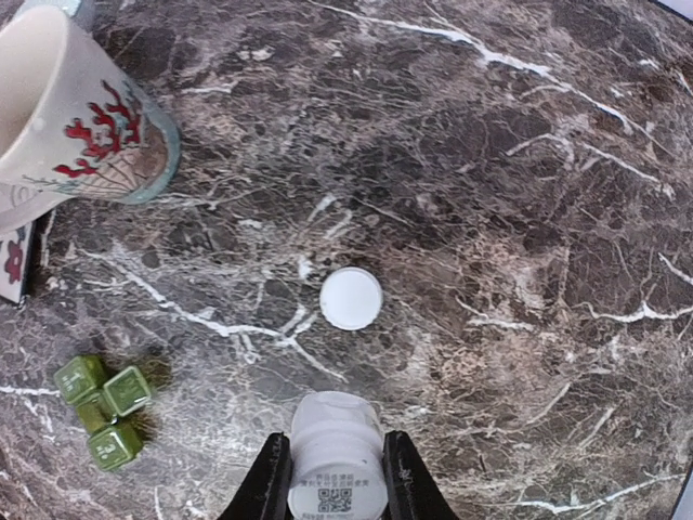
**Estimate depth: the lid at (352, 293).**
Roughly 17.7 centimeters from the viewpoint.

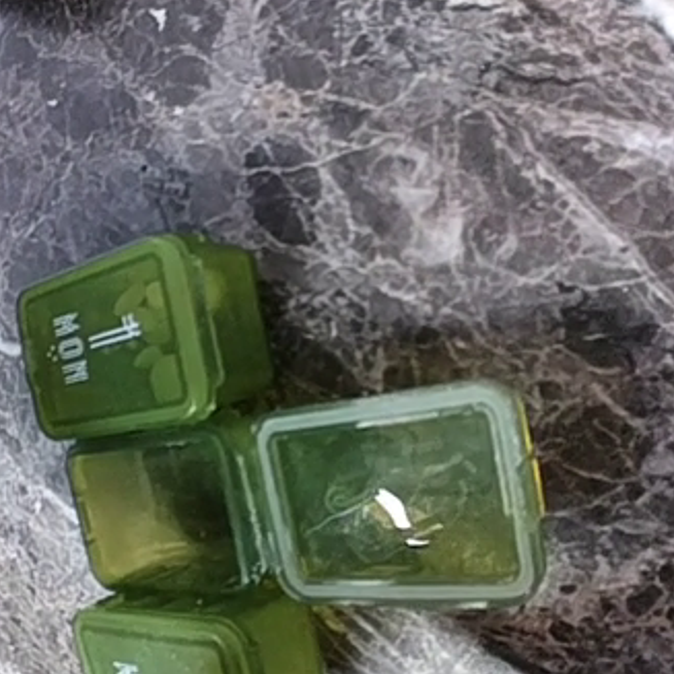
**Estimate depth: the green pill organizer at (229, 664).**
Roughly 9.7 centimeters from the viewpoint.

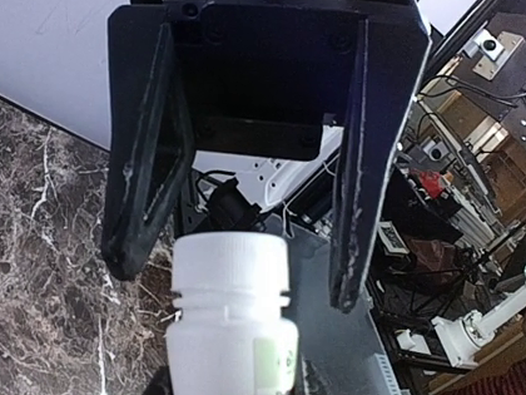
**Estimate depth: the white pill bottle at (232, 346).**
Roughly 7.5 centimeters from the viewpoint.

